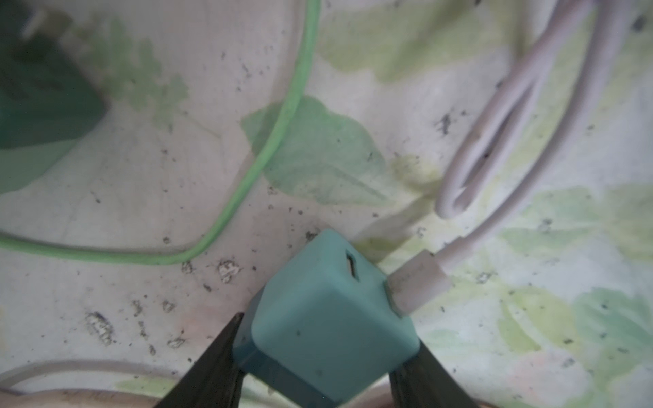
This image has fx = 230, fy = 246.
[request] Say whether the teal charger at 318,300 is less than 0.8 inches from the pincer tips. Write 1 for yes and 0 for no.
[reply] 0
